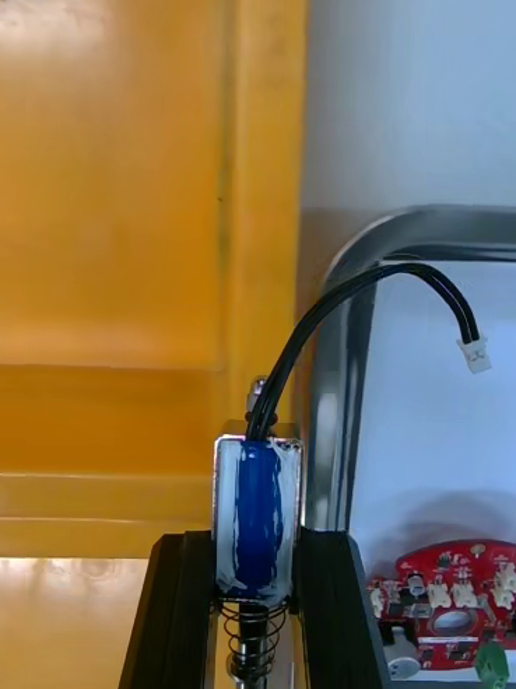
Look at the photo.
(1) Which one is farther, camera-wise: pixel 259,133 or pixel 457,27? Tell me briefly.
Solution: Farther: pixel 457,27
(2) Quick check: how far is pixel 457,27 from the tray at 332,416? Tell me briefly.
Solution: Approximately 14.5 centimetres.
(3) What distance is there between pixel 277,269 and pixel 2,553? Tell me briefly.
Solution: Just about 11.9 centimetres.
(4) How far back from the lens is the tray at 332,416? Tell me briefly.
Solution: I'd say 20.6 centimetres.
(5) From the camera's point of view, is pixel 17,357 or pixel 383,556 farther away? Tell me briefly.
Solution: Pixel 383,556 is the more distant one.
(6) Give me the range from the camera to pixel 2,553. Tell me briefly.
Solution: Estimated at 17.0 centimetres.
